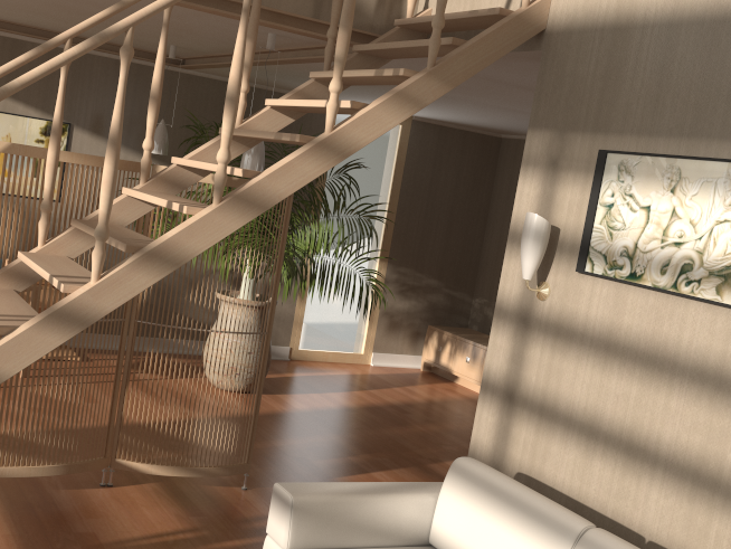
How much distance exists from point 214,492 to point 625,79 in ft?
9.51

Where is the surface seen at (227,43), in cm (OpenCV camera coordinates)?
(-91, -153, 653)

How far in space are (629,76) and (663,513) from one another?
1.63 meters

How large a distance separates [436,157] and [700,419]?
20.9ft

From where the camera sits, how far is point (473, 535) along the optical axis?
3.61 m

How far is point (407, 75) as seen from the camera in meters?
4.09

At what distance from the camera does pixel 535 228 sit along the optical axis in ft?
13.2

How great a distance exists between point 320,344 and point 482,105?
3.06m

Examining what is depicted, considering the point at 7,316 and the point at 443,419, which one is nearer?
the point at 7,316

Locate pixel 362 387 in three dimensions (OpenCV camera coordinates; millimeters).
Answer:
(-26, 965, 8461)

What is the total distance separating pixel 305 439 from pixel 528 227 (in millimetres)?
2937

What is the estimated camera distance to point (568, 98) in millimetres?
4148

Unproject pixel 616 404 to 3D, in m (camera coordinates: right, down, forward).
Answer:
(0.94, 0.49, 3.75)

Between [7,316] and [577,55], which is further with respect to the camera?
[577,55]

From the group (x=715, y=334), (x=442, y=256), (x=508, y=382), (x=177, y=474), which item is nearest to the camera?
(x=715, y=334)

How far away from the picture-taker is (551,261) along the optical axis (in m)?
4.14

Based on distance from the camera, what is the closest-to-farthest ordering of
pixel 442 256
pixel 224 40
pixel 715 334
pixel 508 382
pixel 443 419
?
pixel 715 334
pixel 508 382
pixel 224 40
pixel 443 419
pixel 442 256

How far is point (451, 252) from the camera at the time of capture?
9.84m

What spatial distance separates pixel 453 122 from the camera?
9.30m

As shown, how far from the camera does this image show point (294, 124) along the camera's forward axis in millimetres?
8769

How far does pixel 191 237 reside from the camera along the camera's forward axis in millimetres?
3664

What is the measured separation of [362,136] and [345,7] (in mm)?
502

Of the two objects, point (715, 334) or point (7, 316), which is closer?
point (715, 334)
